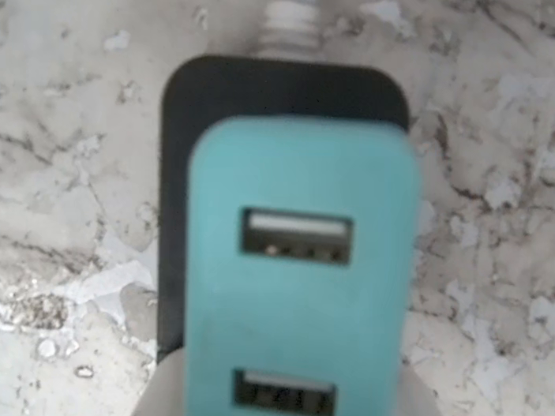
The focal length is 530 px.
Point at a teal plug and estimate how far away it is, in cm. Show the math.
Position in the image: (302, 189)
Edges: (185, 291), (405, 309)
Span in pixels = √((405 - 185)² + (309 - 291)²) = 221 px
Physical span ≈ 2.5 cm
Distance = focal length × physical span / span in pixels = 530 × 2.5 / 221 = 6.0 cm
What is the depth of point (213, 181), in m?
0.06
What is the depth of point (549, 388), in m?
0.15
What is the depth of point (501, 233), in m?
0.14
